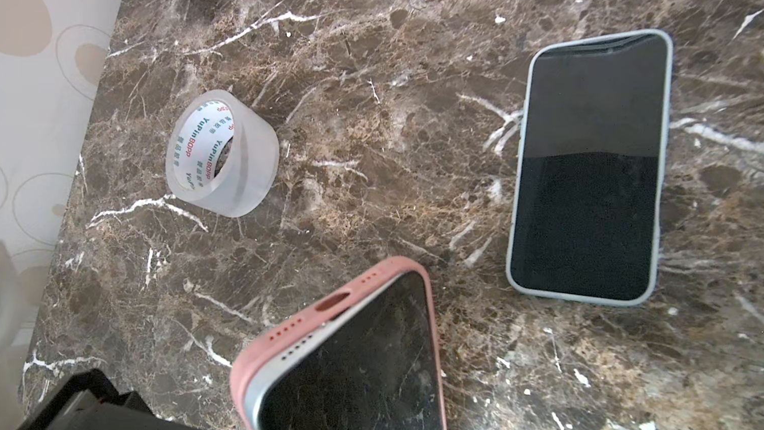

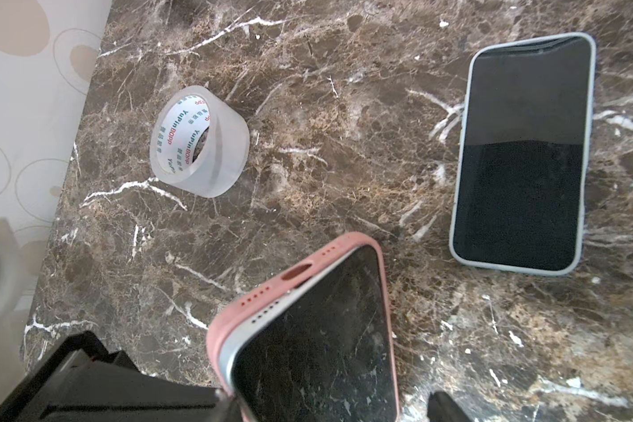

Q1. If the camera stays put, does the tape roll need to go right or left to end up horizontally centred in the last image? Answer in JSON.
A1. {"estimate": "right"}

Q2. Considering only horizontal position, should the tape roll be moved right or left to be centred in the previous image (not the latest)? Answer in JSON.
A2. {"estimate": "right"}

